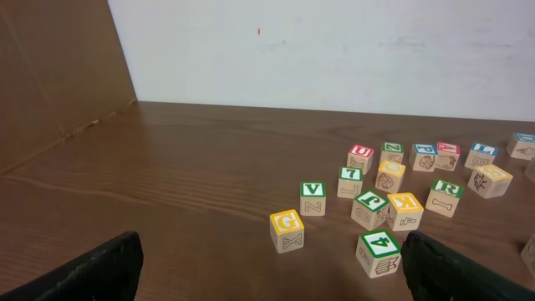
To be in line with the yellow-faced wooden cube located at [489, 181], the fingertips should slide 0.278 m right.
The remaining forward travel before the fingers are even with the yellow-faced wooden cube located at [489, 181] is 0.218 m.
